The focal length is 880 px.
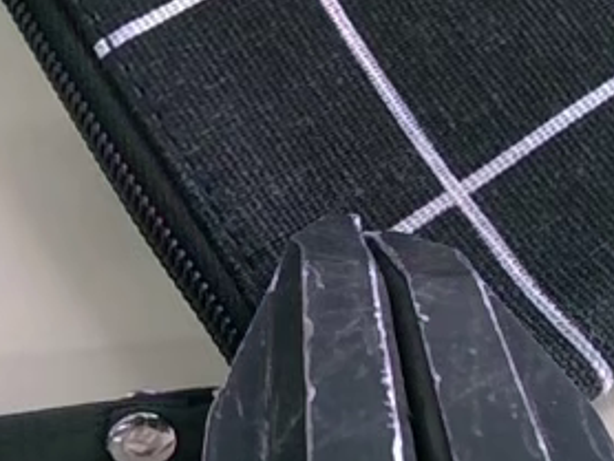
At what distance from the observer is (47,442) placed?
11.0 centimetres

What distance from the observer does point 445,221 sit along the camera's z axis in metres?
0.108

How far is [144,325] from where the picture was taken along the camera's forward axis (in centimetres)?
11.4

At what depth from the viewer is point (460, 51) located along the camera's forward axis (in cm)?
11.4

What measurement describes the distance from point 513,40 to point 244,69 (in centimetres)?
3.6

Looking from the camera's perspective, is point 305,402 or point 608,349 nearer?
point 305,402

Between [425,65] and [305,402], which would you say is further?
[425,65]

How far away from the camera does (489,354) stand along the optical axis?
7.1cm

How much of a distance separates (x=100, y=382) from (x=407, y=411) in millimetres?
57

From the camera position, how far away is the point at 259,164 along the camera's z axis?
0.349 ft

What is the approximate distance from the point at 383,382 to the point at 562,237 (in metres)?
0.051

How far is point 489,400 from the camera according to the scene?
67 mm

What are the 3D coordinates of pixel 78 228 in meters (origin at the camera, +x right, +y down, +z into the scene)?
(-0.031, 0.000, 0.118)

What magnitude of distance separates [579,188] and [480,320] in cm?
4.2

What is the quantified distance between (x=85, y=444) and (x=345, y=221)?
43mm

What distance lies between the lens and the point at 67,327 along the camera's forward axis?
114 millimetres

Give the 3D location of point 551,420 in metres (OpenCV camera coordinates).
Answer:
(0.018, 0.014, 0.066)

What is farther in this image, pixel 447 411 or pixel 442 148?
pixel 442 148

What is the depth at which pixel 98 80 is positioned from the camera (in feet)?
0.354

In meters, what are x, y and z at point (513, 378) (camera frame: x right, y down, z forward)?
(0.016, 0.011, 0.069)
